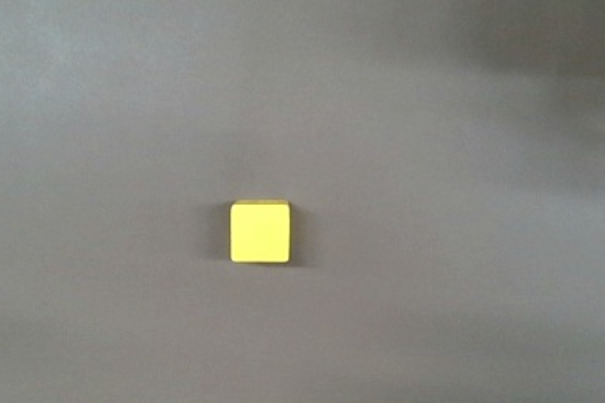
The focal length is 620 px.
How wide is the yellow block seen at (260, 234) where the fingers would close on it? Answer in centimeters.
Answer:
5.3
